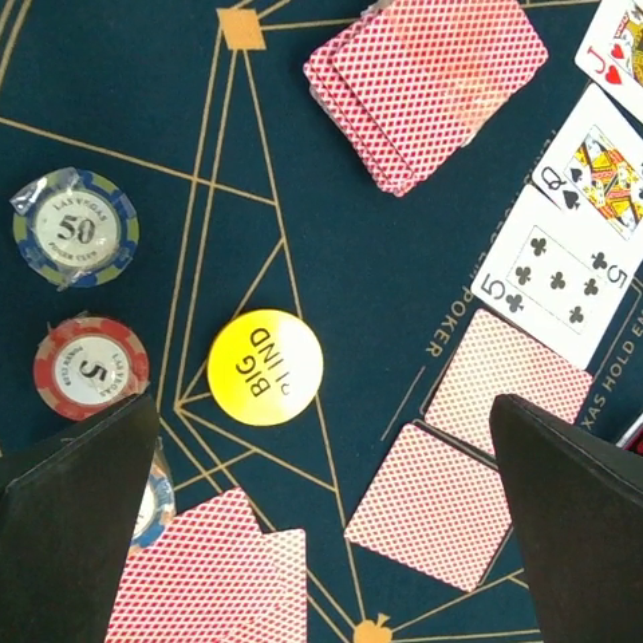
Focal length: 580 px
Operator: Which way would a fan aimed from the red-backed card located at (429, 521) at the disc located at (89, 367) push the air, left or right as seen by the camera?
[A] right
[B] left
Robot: [B]
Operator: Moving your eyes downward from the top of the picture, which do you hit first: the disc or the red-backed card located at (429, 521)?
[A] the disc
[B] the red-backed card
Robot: [A]
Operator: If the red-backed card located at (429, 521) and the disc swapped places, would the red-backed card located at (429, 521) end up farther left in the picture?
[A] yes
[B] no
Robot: [A]
